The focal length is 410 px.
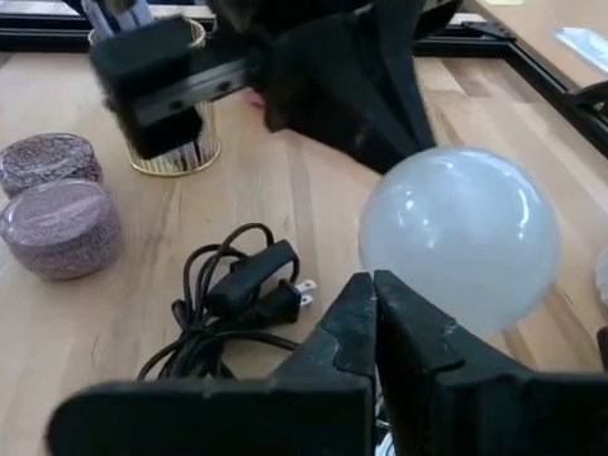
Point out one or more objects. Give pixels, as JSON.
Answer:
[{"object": "coiled black cord", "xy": [229, 298]}]

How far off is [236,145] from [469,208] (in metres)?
0.295

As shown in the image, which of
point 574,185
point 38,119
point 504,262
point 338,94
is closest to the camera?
point 504,262

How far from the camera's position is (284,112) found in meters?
0.176

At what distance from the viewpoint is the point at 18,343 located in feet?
0.764

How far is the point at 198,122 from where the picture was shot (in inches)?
7.15

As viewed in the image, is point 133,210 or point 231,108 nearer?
point 133,210

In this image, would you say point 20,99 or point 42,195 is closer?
point 42,195

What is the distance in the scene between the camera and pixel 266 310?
0.232m

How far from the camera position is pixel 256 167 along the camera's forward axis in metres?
0.355

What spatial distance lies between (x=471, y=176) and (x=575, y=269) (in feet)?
0.725

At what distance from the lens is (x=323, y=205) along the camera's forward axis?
0.322 metres

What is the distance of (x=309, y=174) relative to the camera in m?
0.352

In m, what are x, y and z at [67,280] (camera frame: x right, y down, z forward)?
(-0.145, 0.032, 0.265)

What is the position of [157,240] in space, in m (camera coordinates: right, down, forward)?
(-0.100, 0.008, 0.291)

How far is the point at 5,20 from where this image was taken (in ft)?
1.706

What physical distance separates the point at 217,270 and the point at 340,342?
0.212 metres

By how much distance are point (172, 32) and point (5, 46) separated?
49.9 centimetres
